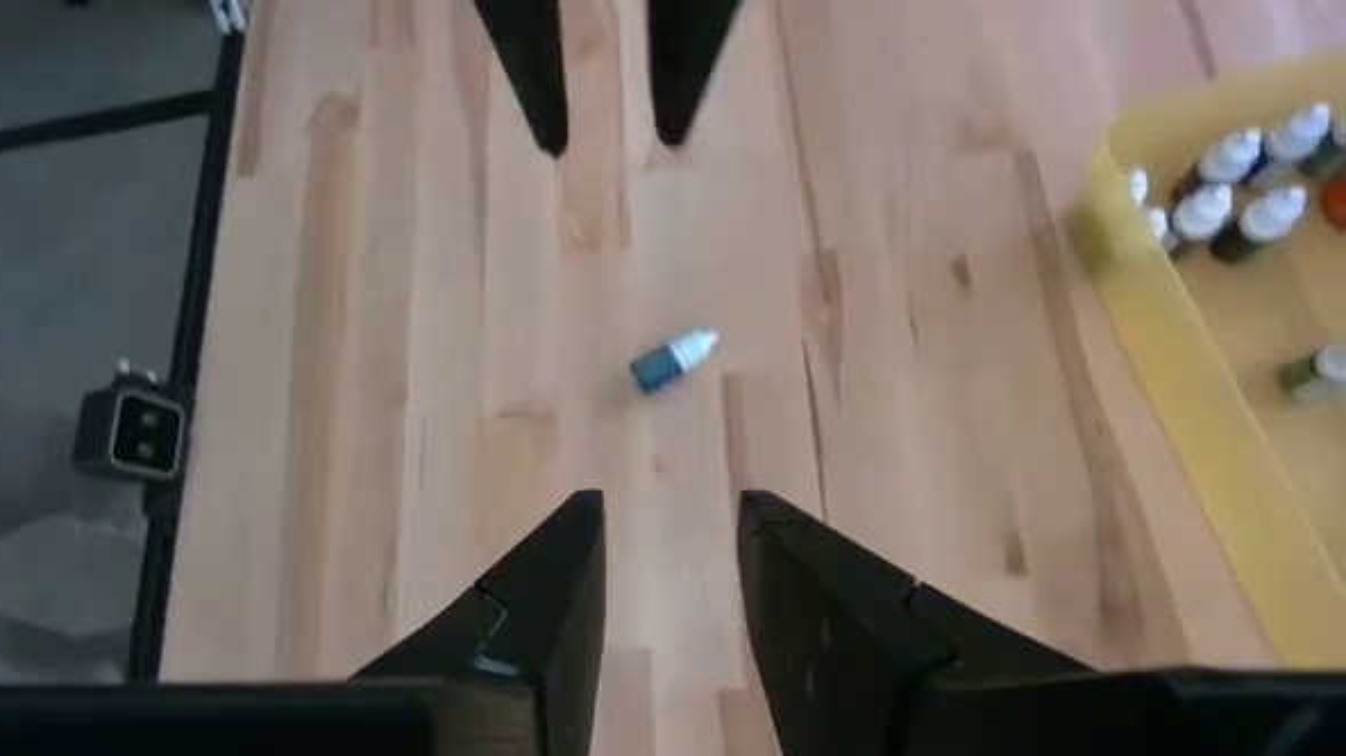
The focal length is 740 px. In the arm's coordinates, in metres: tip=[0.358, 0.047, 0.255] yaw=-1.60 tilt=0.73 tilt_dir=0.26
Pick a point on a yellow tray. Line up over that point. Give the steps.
Yellow tray: pixel (1283, 500)
Going straight down, the gripper lands at: (776, 617)
Gap right in the picture ≈ 0.188 m
Gap up in the picture ≈ 0.037 m
Picture right, in the arm's axes = (cos(yaw), sin(yaw)) = (cos(-1.60), sin(-1.60)) = (-0.029, -1.000)
Picture up, in the arm's axes = (-sin(yaw), cos(yaw)) = (1.000, -0.029)
Move = gap right × picture right + gap up × picture up = 0.188 × (-0.029, -1.000) + 0.037 × (1.000, -0.029) = (0.032, -0.189) m
Goal = tip + move = (0.358, 0.047) + (0.032, -0.189) = (0.390, -0.142) m
Length of the move = √(0.032² + (-0.189)²) = 0.192 m
Lined up to begin with (within 0.02 m)? 0.192 ≥ 0.02, so no
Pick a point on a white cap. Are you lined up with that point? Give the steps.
White cap: pixel (1201, 214)
Going straight down, the gripper lands at: (776, 617)
Gap right in the picture ≈ 0.200 m
Gap up in the picture ≈ 0.169 m
Picture right, in the arm's axes = (cos(yaw), sin(yaw)) = (cos(-1.60), sin(-1.60)) = (-0.029, -1.000)
Picture up, in the arm's axes = (-sin(yaw), cos(yaw)) = (1.000, -0.029)
Move = gap right × picture right + gap up × picture up = 0.200 × (-0.029, -1.000) + 0.169 × (1.000, -0.029) = (0.163, -0.205) m
Goal = tip + move = (0.358, 0.047) + (0.163, -0.205) = (0.521, -0.158) m
Length of the move = √(0.163² + (-0.205)²) = 0.262 m
Lined up (within 0.02 m)? 0.262 ≥ 0.02, so no
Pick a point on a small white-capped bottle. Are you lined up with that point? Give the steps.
Small white-capped bottle: pixel (1292, 139)
Going straight down, the gripper lands at: (776, 617)
Gap right in the picture ≈ 0.244 m
Gap up in the picture ≈ 0.202 m
Picture right, in the arm's axes = (cos(yaw), sin(yaw)) = (cos(-1.60), sin(-1.60)) = (-0.029, -1.000)
Picture up, in the arm's axes = (-sin(yaw), cos(yaw)) = (1.000, -0.029)
Move = gap right × picture right + gap up × picture up = 0.244 × (-0.029, -1.000) + 0.202 × (1.000, -0.029) = (0.195, -0.250) m
Goal = tip + move = (0.358, 0.047) + (0.195, -0.250) = (0.553, -0.203) m
Length of the move = √(0.195² + (-0.250)²) = 0.317 m
Lined up (within 0.02 m)? 0.317 ≥ 0.02, so no
